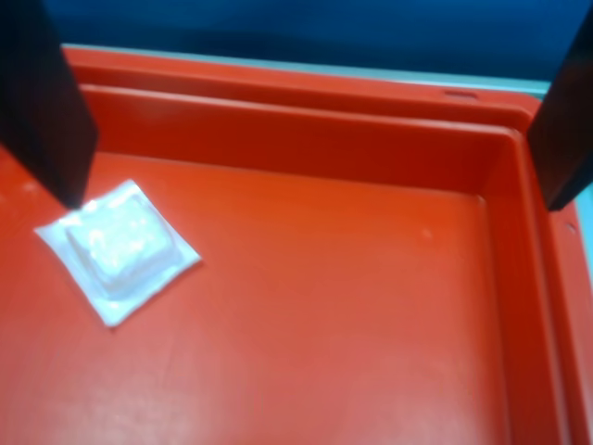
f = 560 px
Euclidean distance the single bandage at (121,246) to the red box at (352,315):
0.145m.
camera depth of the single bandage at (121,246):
0.335m.
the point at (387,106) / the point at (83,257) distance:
0.206m.
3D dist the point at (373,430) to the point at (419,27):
0.348m.
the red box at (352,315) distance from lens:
0.348m.
